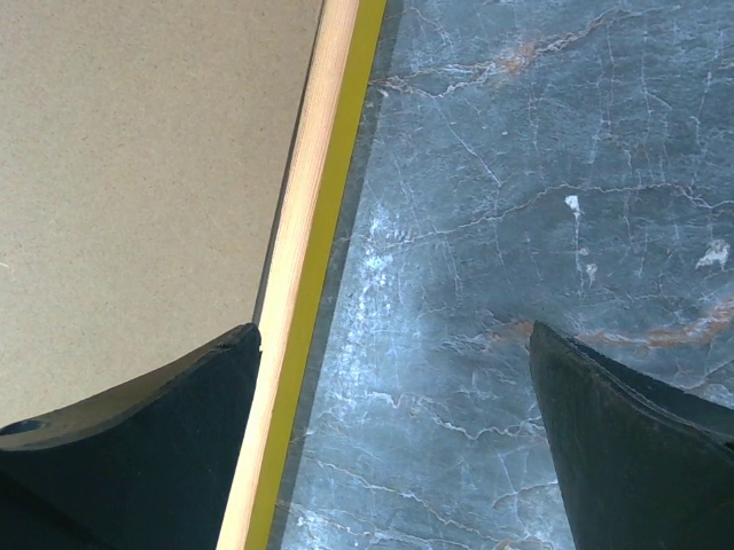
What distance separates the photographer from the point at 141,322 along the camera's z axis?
0.843 ft

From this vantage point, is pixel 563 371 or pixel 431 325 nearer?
pixel 563 371

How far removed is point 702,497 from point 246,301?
0.19 meters

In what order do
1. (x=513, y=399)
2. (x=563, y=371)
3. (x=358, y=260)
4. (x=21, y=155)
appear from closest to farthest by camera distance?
1. (x=563, y=371)
2. (x=513, y=399)
3. (x=358, y=260)
4. (x=21, y=155)

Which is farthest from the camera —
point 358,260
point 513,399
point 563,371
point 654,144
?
point 358,260

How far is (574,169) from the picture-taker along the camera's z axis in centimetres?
17.0

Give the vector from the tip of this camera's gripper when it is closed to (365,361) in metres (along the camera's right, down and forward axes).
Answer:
(-0.008, 0.019, 0.062)

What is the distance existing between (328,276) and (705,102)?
15.1 centimetres

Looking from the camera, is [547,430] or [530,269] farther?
[530,269]

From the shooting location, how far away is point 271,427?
0.728 ft

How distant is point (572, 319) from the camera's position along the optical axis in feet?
0.57

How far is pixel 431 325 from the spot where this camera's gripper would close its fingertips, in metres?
0.05

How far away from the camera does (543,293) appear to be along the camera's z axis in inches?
7.01

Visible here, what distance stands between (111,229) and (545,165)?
0.21 metres

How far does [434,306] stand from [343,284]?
0.04 metres

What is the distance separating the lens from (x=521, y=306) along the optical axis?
182 mm

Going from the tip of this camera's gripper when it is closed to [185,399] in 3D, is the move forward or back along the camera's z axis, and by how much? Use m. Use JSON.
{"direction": "back", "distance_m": 0.049}

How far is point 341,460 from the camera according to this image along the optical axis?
0.726 ft

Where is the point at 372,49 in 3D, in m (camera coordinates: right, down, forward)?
(0.002, -0.089, 0.195)

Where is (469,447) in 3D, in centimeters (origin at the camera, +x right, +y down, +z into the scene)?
(4.1, 6.9, 19.5)

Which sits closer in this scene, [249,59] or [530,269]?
[530,269]

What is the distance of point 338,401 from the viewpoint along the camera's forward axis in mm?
219

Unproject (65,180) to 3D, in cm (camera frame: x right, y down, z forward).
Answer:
(-15.6, -4.9, 26.6)

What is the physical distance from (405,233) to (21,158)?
0.732ft

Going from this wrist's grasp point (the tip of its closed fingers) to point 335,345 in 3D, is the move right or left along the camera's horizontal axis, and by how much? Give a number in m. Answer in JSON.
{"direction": "left", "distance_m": 0.021}

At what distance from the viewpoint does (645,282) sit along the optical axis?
0.536 feet

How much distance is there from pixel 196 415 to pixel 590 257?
136 mm
